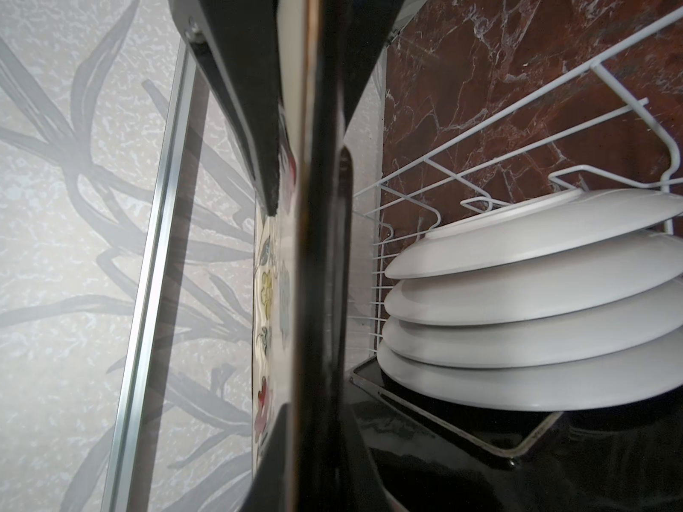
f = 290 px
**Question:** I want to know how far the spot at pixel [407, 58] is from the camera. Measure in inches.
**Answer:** 22.5 inches

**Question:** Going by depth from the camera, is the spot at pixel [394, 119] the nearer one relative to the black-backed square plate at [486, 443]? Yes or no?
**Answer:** no

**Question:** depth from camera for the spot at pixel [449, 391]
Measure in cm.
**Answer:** 17.3 centimetres

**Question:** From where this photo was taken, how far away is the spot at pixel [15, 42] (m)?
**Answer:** 0.372 metres

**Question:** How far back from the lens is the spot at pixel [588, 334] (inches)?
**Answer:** 6.1 inches

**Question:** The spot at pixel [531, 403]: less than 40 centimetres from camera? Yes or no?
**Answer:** yes

